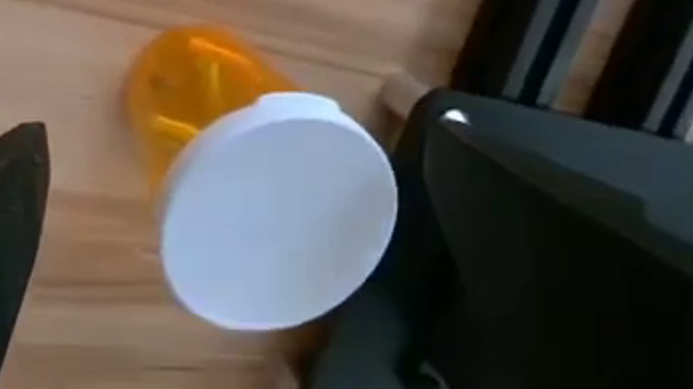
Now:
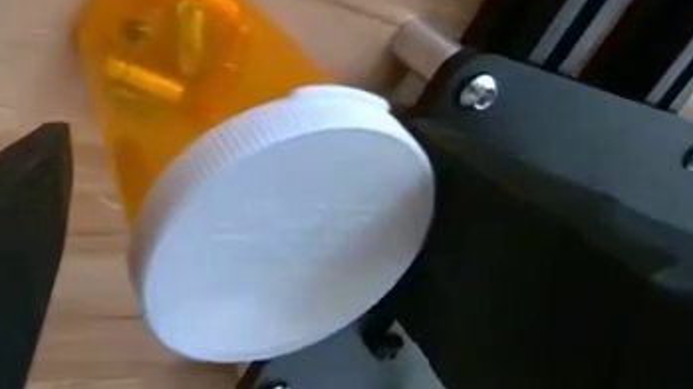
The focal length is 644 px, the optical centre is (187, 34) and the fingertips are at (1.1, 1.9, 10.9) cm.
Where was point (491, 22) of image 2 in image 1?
[468, 69]
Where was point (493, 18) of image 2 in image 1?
[468, 65]
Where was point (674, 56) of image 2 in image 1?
[657, 87]
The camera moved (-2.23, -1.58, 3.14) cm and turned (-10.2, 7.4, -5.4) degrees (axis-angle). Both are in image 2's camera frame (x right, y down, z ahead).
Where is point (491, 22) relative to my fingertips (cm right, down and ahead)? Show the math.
Same point in image 1: (468, 69)
Lens distortion: small
With the camera's turn undone = (468, 69) rotated by (10.2, -7.4, 5.4) degrees = (375, -24)
Disparity in x = 375 − 491 = -116 px
Pixels from centre = 375 − 187 = 188 px
Depth = (focal length × move right − pixels from centre × move ahead) ÷ disparity = (644 × (-2.23) − 188 × 3.14) ÷ (-116) = (-1436.12 − 590.32) ÷ (-116) = -2026.44 ÷ (-116) = 17.5 cm
Right of the camera = (x − centre x) × depth ÷ focal length = (491 − 187) × 17.5 ÷ 644 = 8.3 cm
Down from the camera = (y − centre y) × depth ÷ focal length = (22 − 34) × 17.5 ÷ 644 = -0.3 cm
Offset = (right, down, depth) − fingertips = (8.3, -0.3, 17.5) − (1.1, 1.9, 10.9) = (7.2, -2.2, 6.6) cm
Would the fingertips close on that exact spot? no
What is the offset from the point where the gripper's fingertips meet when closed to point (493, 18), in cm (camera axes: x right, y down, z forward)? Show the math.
Same point in image 1: (468, 65)
Lens distortion: small
With the camera's turn undone = (468, 65) rotated by (10.2, -7.4, 5.4) degrees = (376, -27)
Disparity in x = 376 − 493 = -117 px
Pixels from centre = 376 − 187 = 189 px
Depth = (focal length × move right − pixels from centre × move ahead) ÷ disparity = (644 × (-2.23) − 189 × 3.14) ÷ (-117) = (-1436.12 − 593.46) ÷ (-117) = -2029.58 ÷ (-117) = 17.3 cm
Right of the camera = (x − centre x) × depth ÷ focal length = (493 − 187) × 17.3 ÷ 644 = 8.2 cm
Down from the camera = (y − centre y) × depth ÷ focal length = (18 − 34) × 17.3 ÷ 644 = -0.4 cm
Offset = (right, down, depth) − fingertips = (8.2, -0.4, 17.3) − (1.1, 1.9, 10.9) = (7.1, -2.3, 6.4) cm
Would the fingertips close on that exact spot? no
